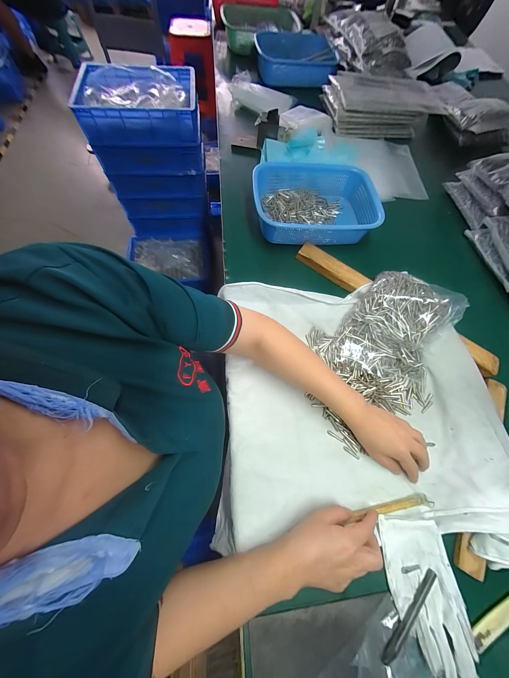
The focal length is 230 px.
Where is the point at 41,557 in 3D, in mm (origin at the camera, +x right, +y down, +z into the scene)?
(-128, 131, 136)

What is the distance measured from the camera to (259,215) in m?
0.483

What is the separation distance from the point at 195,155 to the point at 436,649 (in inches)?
53.28

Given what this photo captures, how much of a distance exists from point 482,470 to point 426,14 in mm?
2122

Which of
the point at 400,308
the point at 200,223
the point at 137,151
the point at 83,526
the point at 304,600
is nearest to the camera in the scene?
the point at 83,526

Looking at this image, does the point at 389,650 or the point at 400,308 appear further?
the point at 400,308

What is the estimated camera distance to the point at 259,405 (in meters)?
0.392

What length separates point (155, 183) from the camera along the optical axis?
99.3 cm

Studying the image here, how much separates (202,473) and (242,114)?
1.012 meters

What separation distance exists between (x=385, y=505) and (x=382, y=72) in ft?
4.048

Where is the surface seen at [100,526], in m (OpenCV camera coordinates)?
(-0.110, 0.135, 0.162)

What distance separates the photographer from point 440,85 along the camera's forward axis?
86.4 centimetres

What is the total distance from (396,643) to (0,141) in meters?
2.980

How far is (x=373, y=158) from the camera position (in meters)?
0.708

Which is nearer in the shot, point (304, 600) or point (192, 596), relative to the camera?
point (192, 596)

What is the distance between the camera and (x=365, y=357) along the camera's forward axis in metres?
0.423

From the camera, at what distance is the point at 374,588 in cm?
31.5

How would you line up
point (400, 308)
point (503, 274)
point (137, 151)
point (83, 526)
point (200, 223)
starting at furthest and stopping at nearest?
1. point (200, 223)
2. point (137, 151)
3. point (503, 274)
4. point (400, 308)
5. point (83, 526)

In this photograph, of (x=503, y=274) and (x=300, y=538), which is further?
(x=503, y=274)

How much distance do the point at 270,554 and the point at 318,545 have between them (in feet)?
0.202

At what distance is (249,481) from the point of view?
35.1 centimetres

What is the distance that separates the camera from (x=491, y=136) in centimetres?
73.0

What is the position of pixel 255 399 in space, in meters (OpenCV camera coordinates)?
(0.002, 0.106, 0.395)
